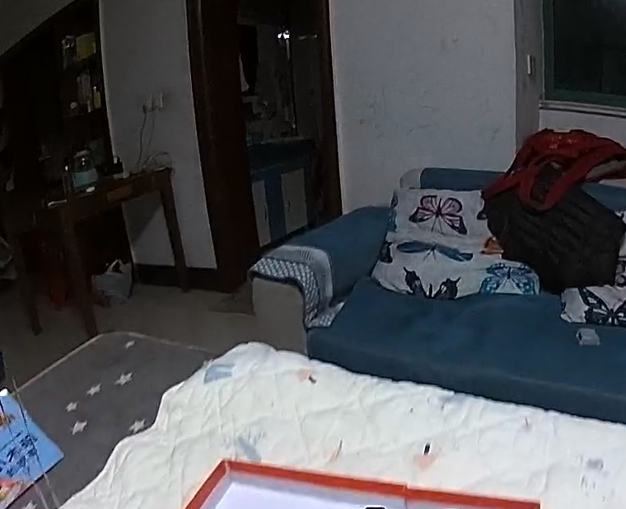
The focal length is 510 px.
The surface at (573, 233) — depth?
a. 2.47 m b. 1.45 m
b
depth from camera for the surface at (362, 180)
a. 2.23 m b. 1.54 m
a
Is the surface at (233, 103) nearer the camera than the surface at (304, 415) is?
a. No b. Yes
a
Measure how much further back the surface at (249, 312) is relative to the surface at (481, 260).
a. 4.33 m b. 0.93 m c. 1.55 m d. 2.59 m
b
How far does the camera sit from the surface at (113, 47)?
a. 5.15 m b. 2.84 m
b
How far is the surface at (233, 103) from the surface at (249, 312)?
a. 0.72 m b. 0.44 m c. 1.20 m
c
Please determine how far apart the surface at (362, 180) and the surface at (113, 47) are.
a. 3.52 m b. 6.50 m c. 1.90 m
c
